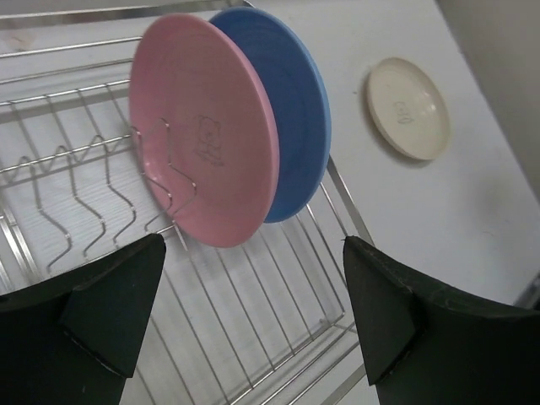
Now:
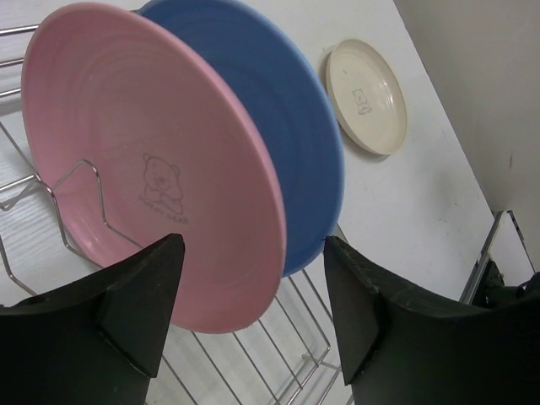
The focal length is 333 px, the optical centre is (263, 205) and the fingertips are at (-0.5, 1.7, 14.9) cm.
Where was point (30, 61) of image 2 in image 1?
[138, 50]
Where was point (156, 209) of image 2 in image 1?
[201, 154]
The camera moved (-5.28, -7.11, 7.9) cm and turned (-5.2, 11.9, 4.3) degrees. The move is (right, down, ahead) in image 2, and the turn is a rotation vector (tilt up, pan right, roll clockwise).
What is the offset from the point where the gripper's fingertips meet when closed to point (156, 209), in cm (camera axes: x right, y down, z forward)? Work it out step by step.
Same point in image 1: (201, 154)
Lens distortion: small
With the camera's turn undone = (201, 154) rotated by (5.2, -11.9, -4.3) degrees = (118, 126)
Parallax in y = 126 - 209 = -83 px
Pixels from centre = 126 - 205 = -79 px
Depth = (focal length × move down - pixels from centre × move ahead) / parallax = (333 × (-7.11) - (-79) × 7.9) / (-83) = (-2367.63 - (-624.1)) / (-83) = -1743.53 / (-83) = 21.0 cm
Right of the camera = (x - centre x) × depth / focal length = (156 - 263) × 21.0 / 333 = -6.7 cm
Down from the camera = (y - centre y) × depth / focal length = (209 - 205) × 21.0 / 333 = 0.3 cm
Offset = (right, down, depth) - fingertips = (-6.7, 0.3, 21.0) - (-0.5, 1.7, 14.9) = (-6.2, -1.4, 6.1) cm
Between the fingers? no
